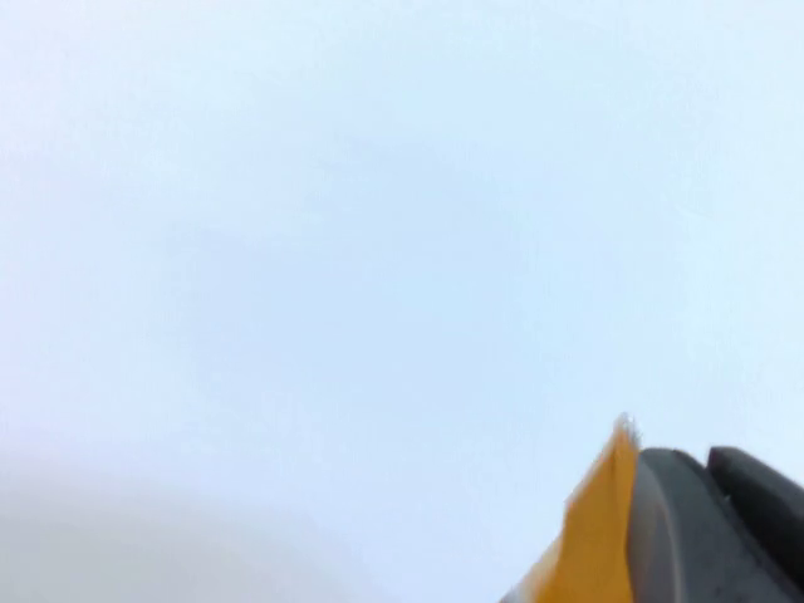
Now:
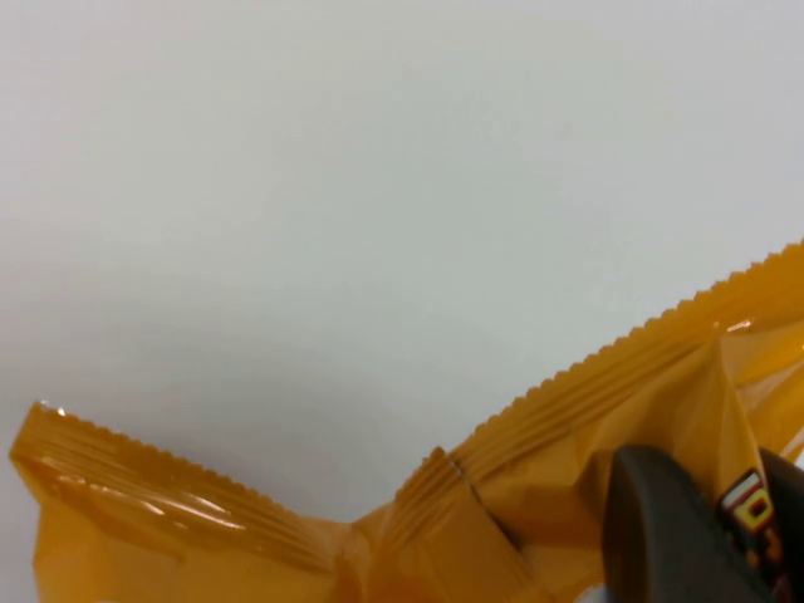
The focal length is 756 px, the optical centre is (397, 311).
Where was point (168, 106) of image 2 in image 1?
out of view
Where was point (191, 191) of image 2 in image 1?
out of view
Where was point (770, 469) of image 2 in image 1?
on the gripper
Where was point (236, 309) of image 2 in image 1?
out of view
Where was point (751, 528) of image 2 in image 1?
on the gripper
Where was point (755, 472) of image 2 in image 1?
on the gripper
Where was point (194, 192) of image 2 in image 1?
out of view
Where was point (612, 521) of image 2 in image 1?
on the gripper
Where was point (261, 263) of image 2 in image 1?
out of view
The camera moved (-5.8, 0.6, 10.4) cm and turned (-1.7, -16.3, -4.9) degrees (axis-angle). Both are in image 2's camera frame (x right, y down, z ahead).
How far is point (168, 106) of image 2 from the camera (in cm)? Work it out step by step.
In image 1: out of view, so can't triangulate
Depth by eye ~ 28.0 cm
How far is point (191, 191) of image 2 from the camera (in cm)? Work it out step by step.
In image 1: out of view, so can't triangulate
Depth by eye ~ 28.2 cm
